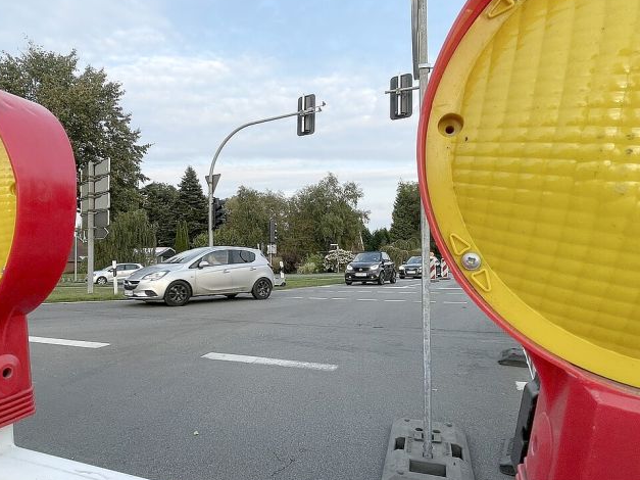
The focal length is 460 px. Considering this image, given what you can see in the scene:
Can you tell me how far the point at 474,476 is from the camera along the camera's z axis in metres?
2.19

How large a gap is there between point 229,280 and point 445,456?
974 centimetres

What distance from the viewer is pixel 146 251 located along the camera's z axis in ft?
98.4

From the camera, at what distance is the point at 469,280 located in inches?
24.1

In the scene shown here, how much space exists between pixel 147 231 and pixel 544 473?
104ft

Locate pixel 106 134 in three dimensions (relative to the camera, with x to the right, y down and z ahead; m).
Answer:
(-12.45, -6.14, 25.82)

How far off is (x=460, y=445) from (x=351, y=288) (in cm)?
1564

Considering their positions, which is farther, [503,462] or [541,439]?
[503,462]

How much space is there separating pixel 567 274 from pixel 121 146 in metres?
29.0

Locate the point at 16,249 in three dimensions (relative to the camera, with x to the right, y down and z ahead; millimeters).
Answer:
(-522, 17, 744)

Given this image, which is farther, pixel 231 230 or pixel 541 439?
pixel 231 230

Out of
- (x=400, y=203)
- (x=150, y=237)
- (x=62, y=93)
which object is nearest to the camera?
(x=62, y=93)

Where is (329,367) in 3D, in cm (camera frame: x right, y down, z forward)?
(7, 118, 427)

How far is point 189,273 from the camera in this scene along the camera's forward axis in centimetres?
1061

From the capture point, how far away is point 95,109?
2484 cm

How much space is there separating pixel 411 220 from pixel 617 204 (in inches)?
2380

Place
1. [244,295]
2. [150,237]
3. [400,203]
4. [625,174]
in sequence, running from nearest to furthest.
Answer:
[625,174] < [244,295] < [150,237] < [400,203]

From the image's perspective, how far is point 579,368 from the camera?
560 mm

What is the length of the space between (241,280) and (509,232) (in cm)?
1146

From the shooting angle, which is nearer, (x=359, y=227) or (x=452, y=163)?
(x=452, y=163)

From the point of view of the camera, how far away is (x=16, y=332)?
0.87 meters

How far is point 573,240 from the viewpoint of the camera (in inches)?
21.8

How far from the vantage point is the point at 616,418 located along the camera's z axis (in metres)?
0.51
